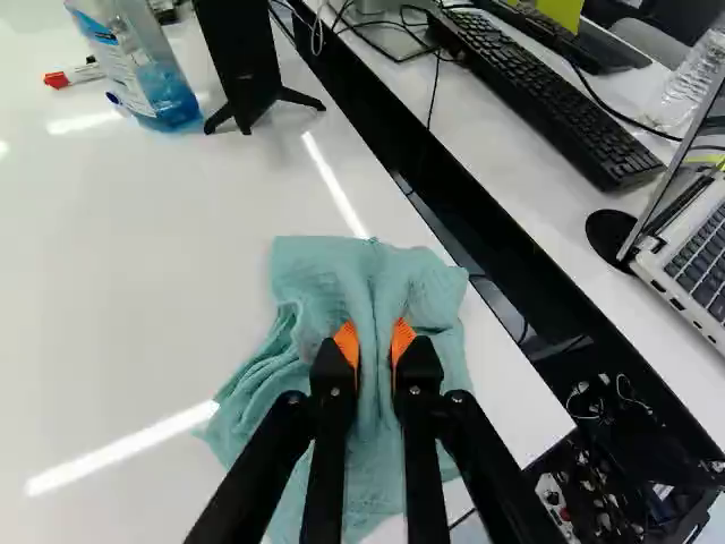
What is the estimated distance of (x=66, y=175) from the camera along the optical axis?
286 millimetres

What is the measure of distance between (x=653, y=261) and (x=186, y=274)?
1.451 ft

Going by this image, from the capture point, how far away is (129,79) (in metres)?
0.273

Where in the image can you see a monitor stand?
(245, 69)

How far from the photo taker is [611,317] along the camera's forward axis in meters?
0.251

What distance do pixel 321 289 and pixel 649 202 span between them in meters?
0.288

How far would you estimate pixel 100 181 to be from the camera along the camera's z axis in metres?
0.285

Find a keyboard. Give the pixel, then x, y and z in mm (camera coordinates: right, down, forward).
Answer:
(556, 96), at (257, -260, 372)

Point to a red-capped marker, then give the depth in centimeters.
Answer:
[73, 76], 35.7 centimeters

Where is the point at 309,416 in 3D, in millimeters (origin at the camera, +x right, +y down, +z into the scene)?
(-28, 61, 123)

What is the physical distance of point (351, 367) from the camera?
0.418 feet

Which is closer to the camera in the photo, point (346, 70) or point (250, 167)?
point (250, 167)

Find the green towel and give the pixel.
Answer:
(324, 273)

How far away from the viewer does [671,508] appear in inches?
26.29

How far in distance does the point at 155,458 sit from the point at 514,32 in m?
0.818

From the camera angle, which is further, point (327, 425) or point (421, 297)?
point (421, 297)

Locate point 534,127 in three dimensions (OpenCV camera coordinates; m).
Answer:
(0.227, -0.218, 0.378)

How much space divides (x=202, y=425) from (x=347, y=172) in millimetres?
279

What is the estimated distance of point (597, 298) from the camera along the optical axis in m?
0.259

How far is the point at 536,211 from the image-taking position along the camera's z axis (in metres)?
0.305
